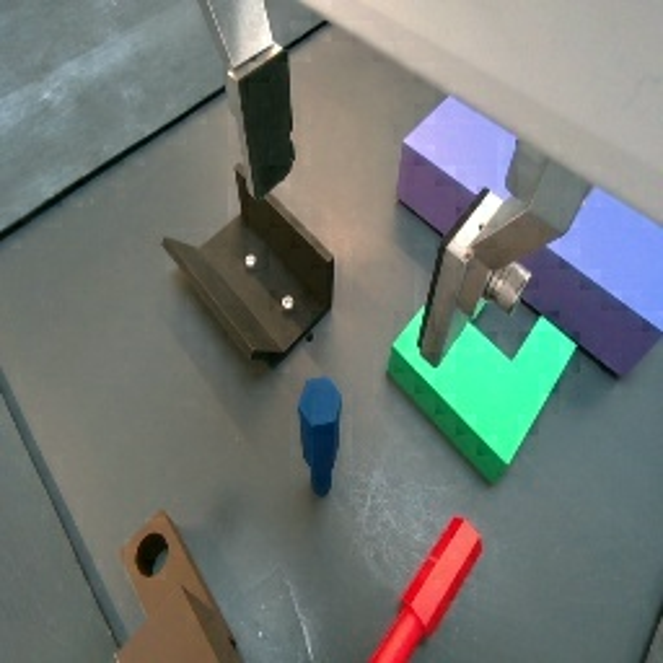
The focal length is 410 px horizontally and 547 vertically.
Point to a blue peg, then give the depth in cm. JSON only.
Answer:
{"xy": [317, 428], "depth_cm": 20.3}

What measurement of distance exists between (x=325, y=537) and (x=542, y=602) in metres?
0.143

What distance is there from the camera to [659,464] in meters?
0.294

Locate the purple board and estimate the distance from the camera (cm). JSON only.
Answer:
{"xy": [615, 262], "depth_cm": 30.5}

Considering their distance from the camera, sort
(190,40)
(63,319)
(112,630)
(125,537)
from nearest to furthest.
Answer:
(112,630) < (125,537) < (63,319) < (190,40)

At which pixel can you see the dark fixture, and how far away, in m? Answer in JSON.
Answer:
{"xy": [260, 280], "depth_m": 0.360}

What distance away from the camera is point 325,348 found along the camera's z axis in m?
0.337

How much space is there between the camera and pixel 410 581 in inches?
10.29

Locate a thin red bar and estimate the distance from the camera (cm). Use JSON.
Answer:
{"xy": [428, 591], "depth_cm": 24.1}

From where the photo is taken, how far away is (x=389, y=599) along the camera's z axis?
25.7cm

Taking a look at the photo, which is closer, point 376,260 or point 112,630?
point 112,630

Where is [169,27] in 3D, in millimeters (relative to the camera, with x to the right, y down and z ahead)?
(-175, -258, 453)

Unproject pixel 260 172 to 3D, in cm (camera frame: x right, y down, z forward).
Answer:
(-2.6, -4.9, 16.7)

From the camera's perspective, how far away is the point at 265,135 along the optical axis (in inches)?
6.26

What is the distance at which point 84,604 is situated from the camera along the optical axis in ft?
0.819

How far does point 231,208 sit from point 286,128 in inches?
10.11

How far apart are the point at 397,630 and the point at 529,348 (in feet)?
0.585

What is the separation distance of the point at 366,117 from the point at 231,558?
1.241 feet

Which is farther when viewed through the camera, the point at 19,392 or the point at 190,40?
the point at 190,40

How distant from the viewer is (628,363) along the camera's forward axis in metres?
0.308

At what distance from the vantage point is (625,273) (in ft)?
0.987
